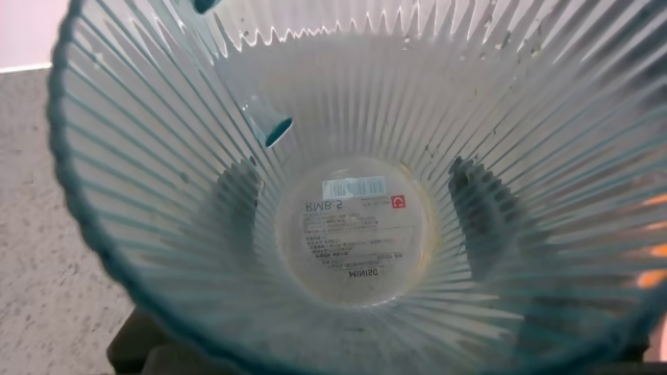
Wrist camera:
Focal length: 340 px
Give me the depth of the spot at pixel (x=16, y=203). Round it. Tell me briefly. Depth: 28 cm.
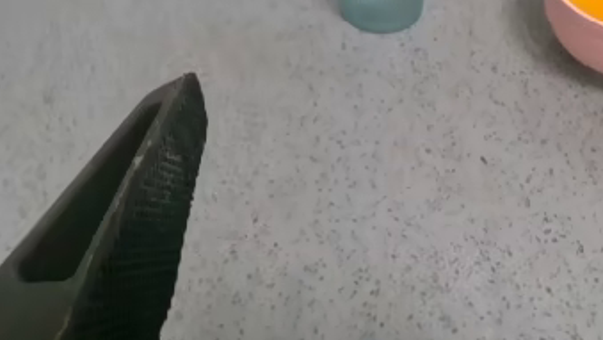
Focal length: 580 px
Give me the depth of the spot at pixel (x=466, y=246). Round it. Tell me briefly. Depth: 34 cm.
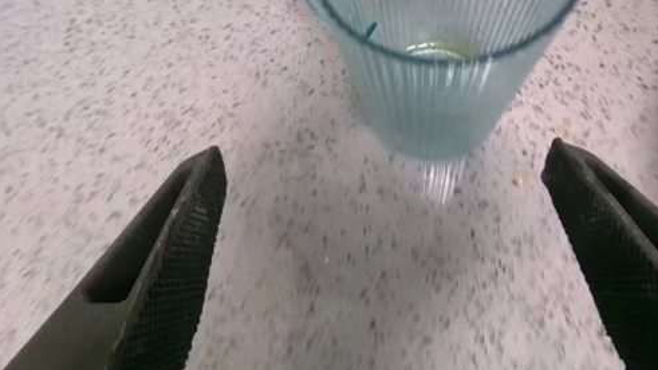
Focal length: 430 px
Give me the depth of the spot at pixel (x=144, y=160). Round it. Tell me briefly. Depth: 25 cm.
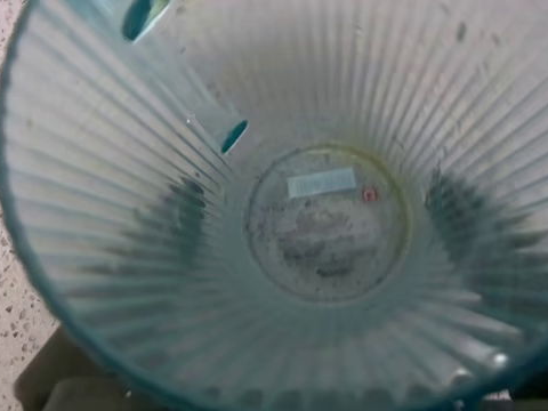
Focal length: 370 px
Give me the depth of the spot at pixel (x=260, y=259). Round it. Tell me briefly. Depth: 15 cm.
